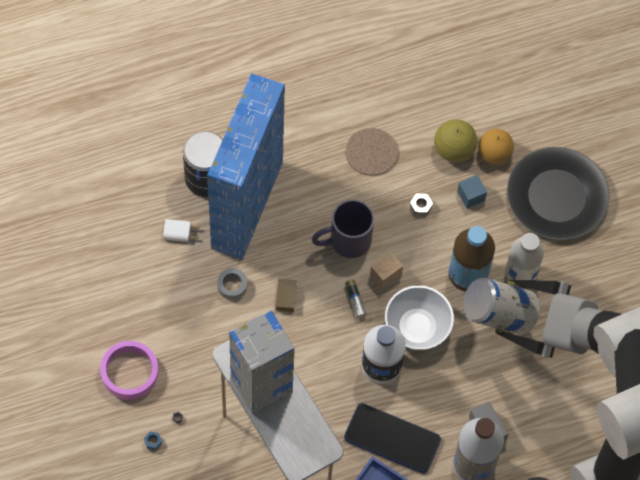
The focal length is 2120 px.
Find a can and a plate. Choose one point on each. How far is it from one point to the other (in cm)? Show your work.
Can: pixel (501, 306), depth ≈ 339.7 cm
Plate: pixel (558, 193), depth ≈ 362.6 cm
Difference across the image ≈ 22.0 cm
Depth difference = 362.6 - 339.7 = 22.9 cm
Distance = √(difference across the image² + depth difference²) = √(22.0² + 22.9²) = 31.8 cm
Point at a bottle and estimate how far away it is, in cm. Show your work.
Pixel: (383, 354)
Edges: (363, 351), (403, 357)
Span in the image = √((403 - 363)² + (357 - 351)²) = 40 px
Physical span ≈ 6.4 cm
Depth = focal length × physical span / span in the image = 2120 × 6.4 / 40 = 339.2 cm
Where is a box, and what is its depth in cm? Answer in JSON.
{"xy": [246, 166], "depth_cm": 332.0}
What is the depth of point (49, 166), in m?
3.626
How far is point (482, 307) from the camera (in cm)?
340.1
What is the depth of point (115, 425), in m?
3.438
